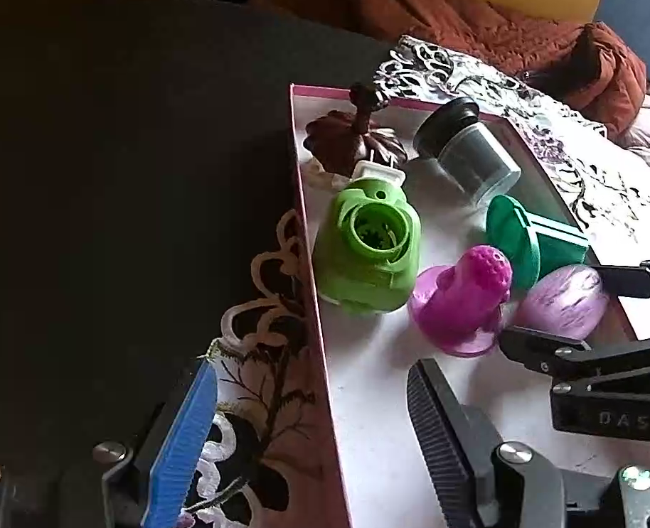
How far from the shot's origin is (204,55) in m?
0.359

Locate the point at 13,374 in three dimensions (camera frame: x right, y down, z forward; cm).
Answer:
(-14.1, 5.2, 15.8)

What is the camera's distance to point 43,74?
30.2 centimetres

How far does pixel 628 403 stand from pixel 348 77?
35.2cm

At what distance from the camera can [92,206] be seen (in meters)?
0.227

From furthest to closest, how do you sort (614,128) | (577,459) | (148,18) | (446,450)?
(614,128) → (148,18) → (577,459) → (446,450)

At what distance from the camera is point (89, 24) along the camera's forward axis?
1.228ft

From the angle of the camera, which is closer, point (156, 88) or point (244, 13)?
point (156, 88)

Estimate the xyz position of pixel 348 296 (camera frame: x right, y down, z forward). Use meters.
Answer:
(0.010, 0.015, 0.197)

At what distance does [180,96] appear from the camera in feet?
1.020

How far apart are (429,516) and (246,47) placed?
0.406m

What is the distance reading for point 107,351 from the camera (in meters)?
0.178

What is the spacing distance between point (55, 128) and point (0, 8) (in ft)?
1.182

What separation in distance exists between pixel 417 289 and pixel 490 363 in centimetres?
5.6

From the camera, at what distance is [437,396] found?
9.6cm

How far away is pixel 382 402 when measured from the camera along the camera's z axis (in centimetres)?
19.0

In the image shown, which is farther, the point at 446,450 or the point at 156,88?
the point at 156,88

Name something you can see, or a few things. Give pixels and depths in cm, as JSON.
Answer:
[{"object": "dark round table", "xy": [35, 180], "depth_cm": 22.9}, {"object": "rust-brown blanket", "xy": [463, 25], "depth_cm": 66.9}]
